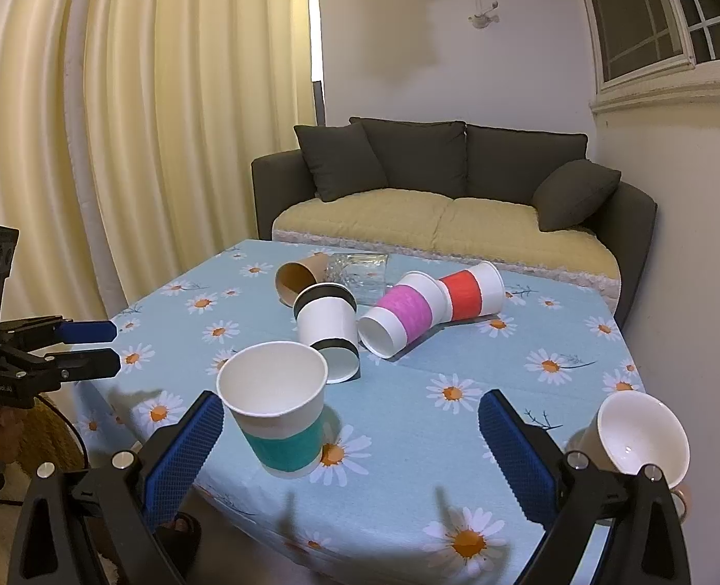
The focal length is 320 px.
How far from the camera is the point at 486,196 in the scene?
4.002ft

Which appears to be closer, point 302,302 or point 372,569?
point 372,569

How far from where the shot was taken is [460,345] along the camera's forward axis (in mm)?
360

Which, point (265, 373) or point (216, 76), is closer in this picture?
point (265, 373)

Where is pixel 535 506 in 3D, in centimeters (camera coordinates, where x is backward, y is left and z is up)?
(-6.0, -4.7, -5.5)

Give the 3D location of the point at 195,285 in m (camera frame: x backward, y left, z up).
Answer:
(-0.530, 0.302, 0.016)

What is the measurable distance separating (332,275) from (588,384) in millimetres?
359

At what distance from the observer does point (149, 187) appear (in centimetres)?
82.1

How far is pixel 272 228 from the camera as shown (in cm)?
106.8

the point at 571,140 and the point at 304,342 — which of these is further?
the point at 571,140

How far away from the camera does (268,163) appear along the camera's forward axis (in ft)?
3.279

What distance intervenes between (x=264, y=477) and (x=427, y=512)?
12.9 centimetres

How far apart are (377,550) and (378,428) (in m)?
0.111

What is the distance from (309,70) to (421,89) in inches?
26.41

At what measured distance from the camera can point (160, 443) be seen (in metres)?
0.070

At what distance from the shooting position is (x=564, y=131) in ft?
3.524

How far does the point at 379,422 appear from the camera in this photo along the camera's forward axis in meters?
0.266

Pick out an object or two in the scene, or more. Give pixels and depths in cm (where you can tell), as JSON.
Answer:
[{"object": "red-banded cup", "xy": [470, 289], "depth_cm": 37.4}, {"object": "pink-banded cup", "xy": [400, 316], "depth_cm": 32.8}, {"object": "white ceramic cup", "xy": [641, 439]}, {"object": "black-banded white cup", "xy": [326, 326], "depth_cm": 30.5}, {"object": "brown cup", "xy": [297, 277], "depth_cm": 46.4}]
